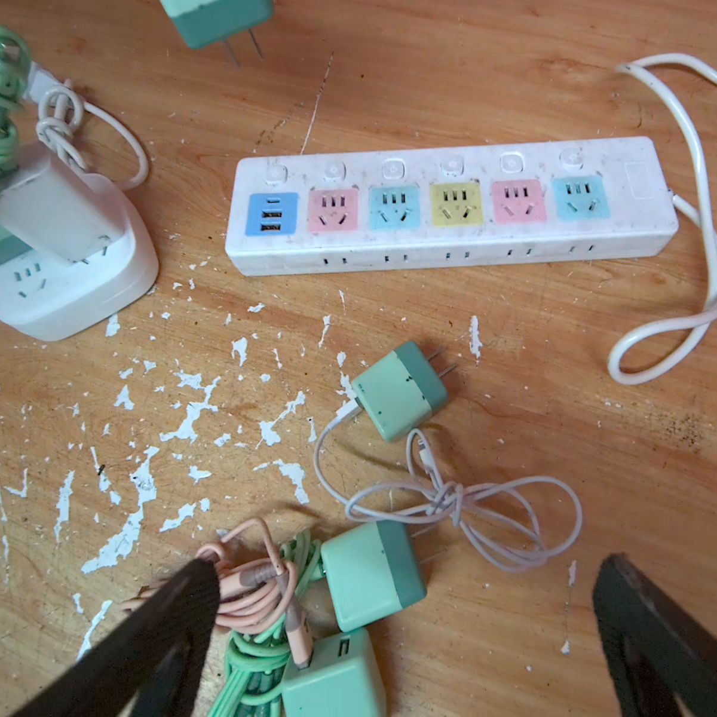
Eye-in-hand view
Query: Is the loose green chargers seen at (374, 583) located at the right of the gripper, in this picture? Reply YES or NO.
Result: NO.
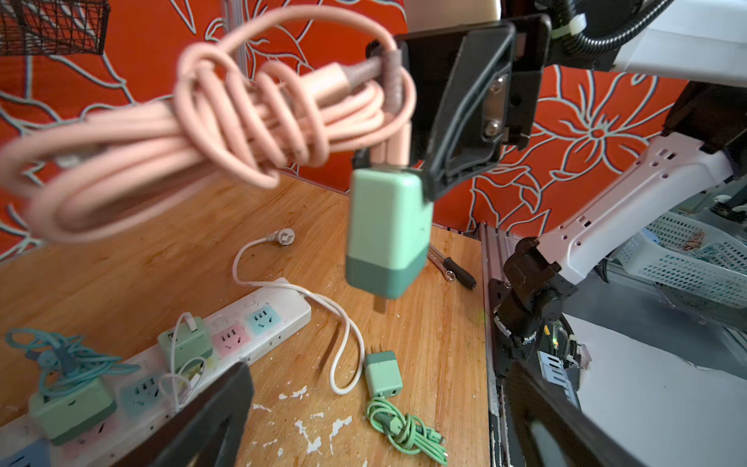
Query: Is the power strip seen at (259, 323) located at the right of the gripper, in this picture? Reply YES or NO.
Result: NO.
